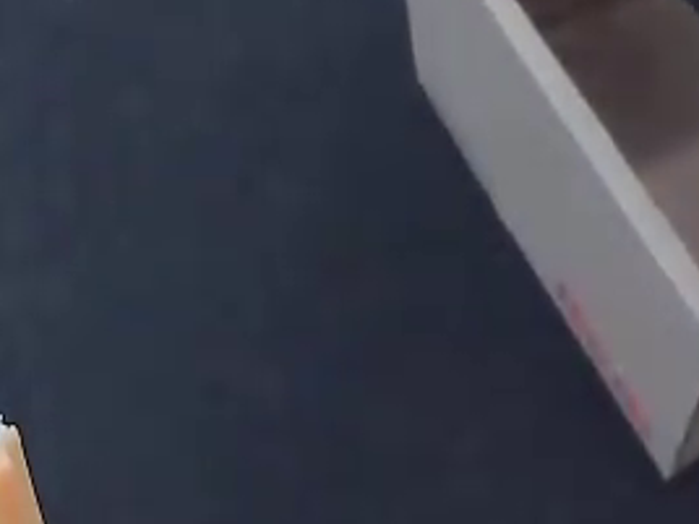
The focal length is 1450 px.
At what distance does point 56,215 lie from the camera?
374 millimetres

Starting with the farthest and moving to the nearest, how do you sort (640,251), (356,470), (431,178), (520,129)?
1. (431,178)
2. (356,470)
3. (520,129)
4. (640,251)

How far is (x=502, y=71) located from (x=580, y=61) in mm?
84

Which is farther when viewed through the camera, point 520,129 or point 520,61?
point 520,129

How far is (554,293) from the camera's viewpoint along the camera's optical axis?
351 millimetres

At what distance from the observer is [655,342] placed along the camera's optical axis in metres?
0.290

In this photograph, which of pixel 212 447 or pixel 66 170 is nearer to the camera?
pixel 212 447

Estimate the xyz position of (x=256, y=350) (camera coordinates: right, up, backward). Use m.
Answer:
(-0.023, -0.022, -0.355)

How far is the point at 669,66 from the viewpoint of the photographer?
0.376 metres

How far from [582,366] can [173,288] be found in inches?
4.13

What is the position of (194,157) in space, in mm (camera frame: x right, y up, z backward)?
(-42, 27, -378)

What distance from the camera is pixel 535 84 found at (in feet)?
0.923

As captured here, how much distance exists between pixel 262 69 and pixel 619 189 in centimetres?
14.6

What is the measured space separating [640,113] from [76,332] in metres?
0.158

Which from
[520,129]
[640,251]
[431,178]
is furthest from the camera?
[431,178]

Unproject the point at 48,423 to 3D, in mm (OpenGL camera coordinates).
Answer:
(-77, -40, -351)

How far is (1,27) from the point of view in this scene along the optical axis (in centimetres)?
40.0

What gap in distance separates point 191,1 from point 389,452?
14.2cm

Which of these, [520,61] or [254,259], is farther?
[254,259]

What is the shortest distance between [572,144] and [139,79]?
0.153m

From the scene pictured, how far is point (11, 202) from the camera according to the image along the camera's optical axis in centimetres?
37.7

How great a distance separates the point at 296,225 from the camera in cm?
36.8

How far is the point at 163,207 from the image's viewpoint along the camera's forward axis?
373mm
